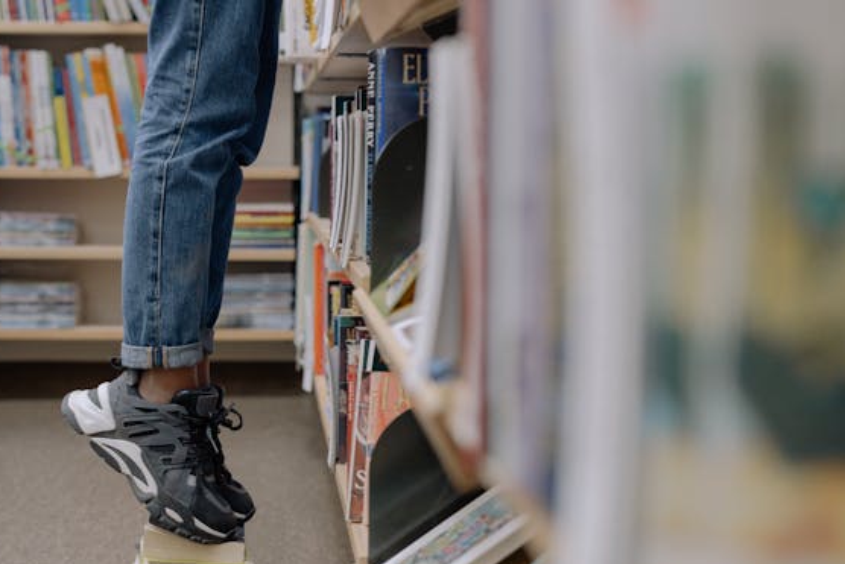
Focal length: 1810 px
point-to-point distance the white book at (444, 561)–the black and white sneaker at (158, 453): 49 cm.
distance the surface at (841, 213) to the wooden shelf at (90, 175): 270 cm.
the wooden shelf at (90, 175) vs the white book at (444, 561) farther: The wooden shelf.
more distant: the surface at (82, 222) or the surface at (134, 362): The surface at (82, 222).
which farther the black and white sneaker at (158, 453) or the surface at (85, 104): The surface at (85, 104).
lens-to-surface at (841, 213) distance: 169 cm.
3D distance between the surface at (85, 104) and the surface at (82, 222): 36 cm.
